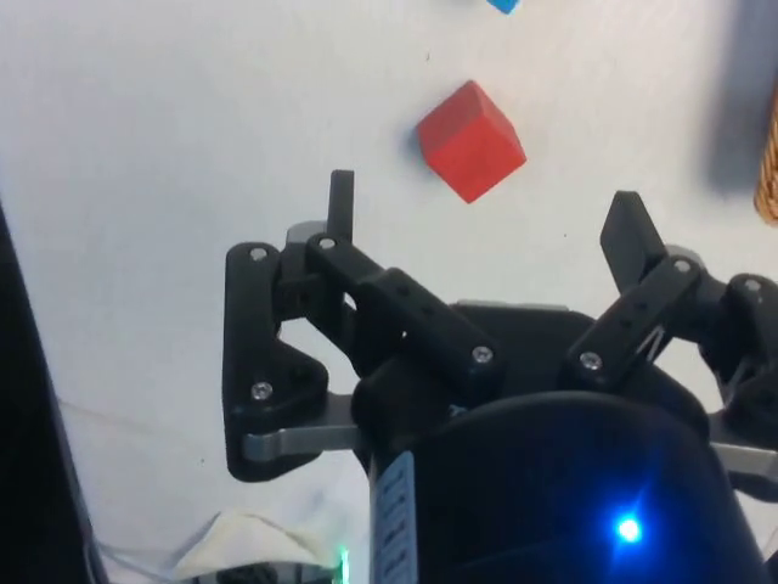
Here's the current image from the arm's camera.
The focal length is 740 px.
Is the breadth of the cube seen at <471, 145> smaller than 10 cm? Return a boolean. True
